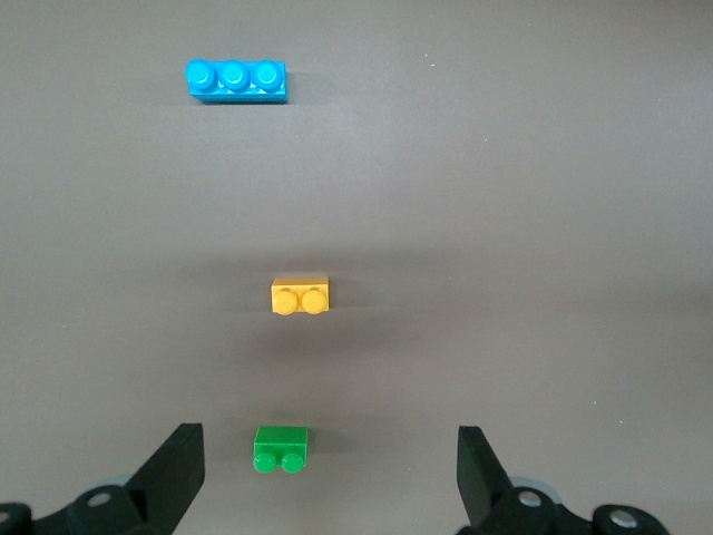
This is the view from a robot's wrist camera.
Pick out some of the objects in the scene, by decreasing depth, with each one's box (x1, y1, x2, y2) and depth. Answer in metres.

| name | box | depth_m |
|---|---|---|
| green toy brick | [253, 426, 309, 474] | 0.515 |
| yellow toy brick | [272, 278, 329, 315] | 0.468 |
| blue toy brick | [185, 59, 287, 103] | 0.414 |

